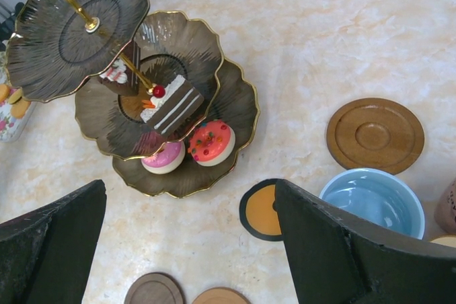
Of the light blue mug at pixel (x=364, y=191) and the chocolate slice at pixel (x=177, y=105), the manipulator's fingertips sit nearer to the chocolate slice.
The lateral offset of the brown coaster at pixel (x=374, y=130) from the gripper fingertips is 23.5 centimetres right.
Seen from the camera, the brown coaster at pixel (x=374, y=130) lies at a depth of 37.5 centimetres.
